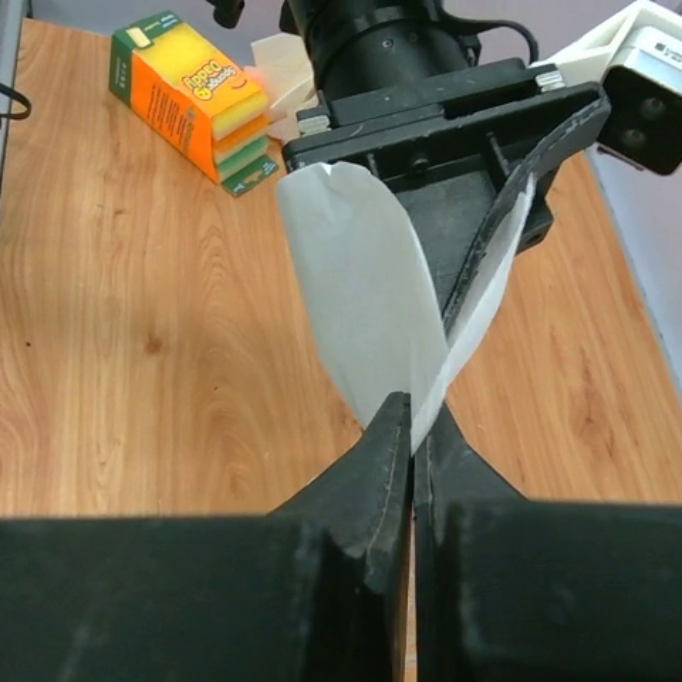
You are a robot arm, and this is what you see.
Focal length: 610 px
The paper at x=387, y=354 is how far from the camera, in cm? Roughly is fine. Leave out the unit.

16

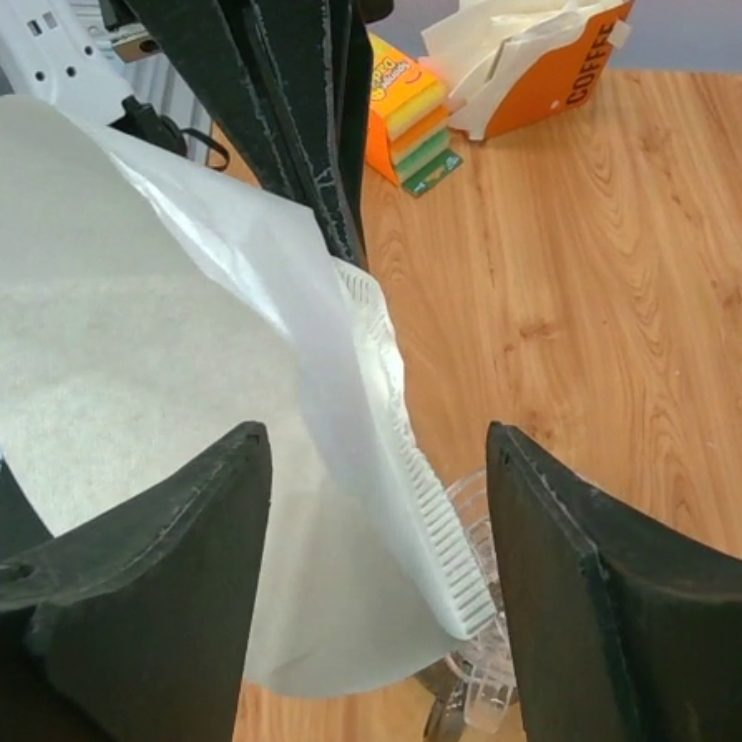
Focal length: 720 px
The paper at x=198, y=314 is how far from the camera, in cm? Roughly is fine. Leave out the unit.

14

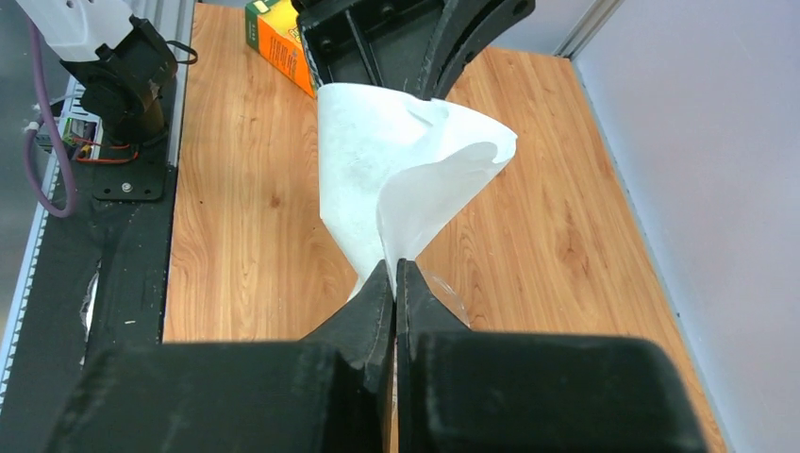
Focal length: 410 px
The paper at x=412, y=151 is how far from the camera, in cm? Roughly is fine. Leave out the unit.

16

